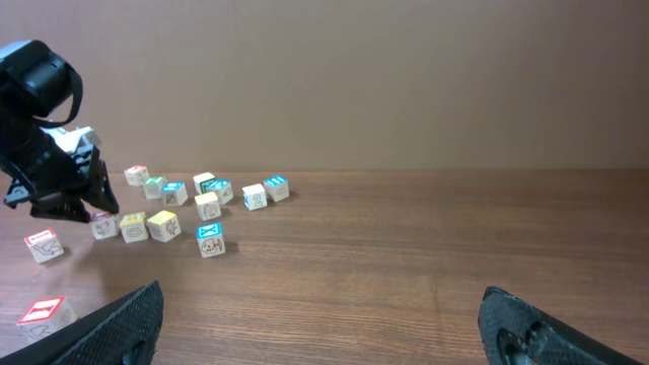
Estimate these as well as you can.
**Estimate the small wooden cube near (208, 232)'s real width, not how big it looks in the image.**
3.0cm.

